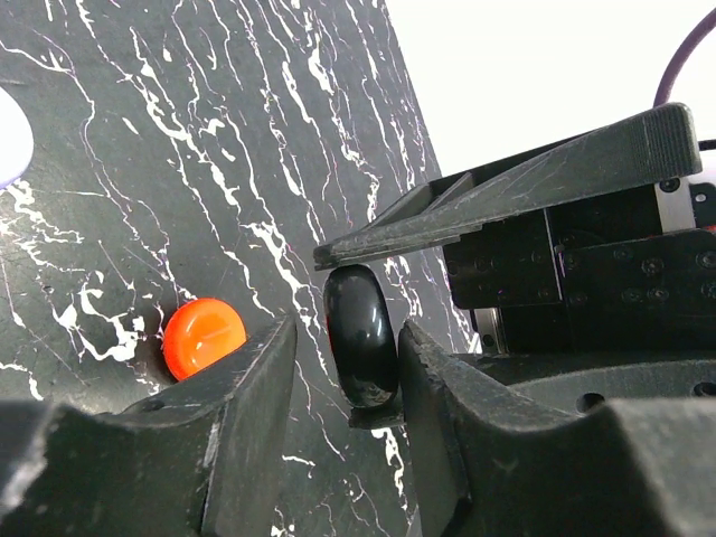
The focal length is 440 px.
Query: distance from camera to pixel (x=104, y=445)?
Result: 4 cm
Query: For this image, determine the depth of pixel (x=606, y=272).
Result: 16 cm
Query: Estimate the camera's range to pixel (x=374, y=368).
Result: 13 cm
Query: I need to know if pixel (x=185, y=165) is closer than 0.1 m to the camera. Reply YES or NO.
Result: NO
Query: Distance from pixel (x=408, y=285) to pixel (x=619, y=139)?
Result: 37 cm
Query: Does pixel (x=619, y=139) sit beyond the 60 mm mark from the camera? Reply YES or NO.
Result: YES
